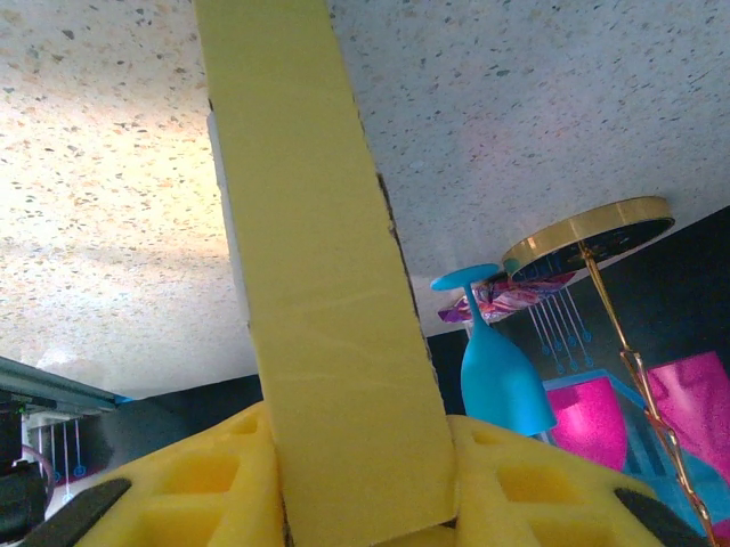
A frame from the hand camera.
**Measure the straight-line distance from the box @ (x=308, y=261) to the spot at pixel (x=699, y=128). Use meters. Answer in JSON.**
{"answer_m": 0.298}

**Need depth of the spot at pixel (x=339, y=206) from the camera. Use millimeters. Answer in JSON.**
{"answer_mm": 83}

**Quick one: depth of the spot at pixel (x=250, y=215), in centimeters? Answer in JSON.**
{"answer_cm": 8.1}

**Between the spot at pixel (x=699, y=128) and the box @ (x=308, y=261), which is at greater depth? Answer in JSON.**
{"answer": "spot at pixel (x=699, y=128)"}

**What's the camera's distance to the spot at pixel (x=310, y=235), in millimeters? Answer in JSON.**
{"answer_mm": 81}

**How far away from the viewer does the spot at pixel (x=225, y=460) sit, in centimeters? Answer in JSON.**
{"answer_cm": 7.0}

